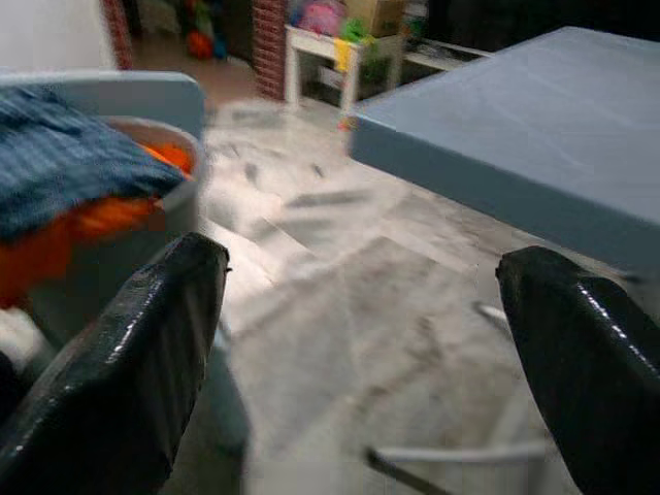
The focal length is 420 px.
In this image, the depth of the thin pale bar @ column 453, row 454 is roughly 86 cm.
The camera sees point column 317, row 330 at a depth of 107 cm.
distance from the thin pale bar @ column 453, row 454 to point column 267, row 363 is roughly 44 cm
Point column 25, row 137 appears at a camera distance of 45 cm.
